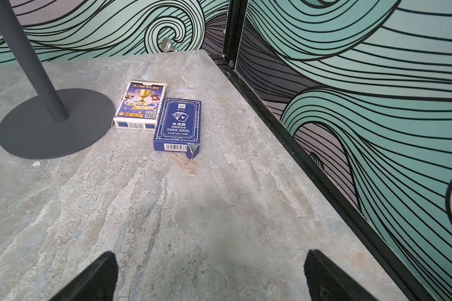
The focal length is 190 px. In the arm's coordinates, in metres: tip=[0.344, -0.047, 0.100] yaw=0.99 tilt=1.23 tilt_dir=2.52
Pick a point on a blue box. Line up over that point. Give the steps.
Blue box: at (178, 130)
Going straight down, the gripper lands at: (194, 299)
Gap right in the image ≈ -0.034 m
Gap up in the image ≈ 0.178 m
Image right, in the arm's axes = (cos(yaw), sin(yaw)) = (cos(0.99), sin(0.99)) = (0.549, 0.836)
Image up, in the arm's axes = (-sin(yaw), cos(yaw)) = (-0.836, 0.549)
Move = gap right * image right + gap up * image up = -0.034 * (0.549, 0.836) + 0.178 * (-0.836, 0.549) = (-0.167, 0.069) m
New position = tip + move = (0.344, -0.047) + (-0.167, 0.069) = (0.177, 0.022) m
Distance to move = sqrt((-0.167)^2 + 0.069^2) = 0.181 m
Lined up already (within 0.02 m)? 0.181 >= 0.02, so no
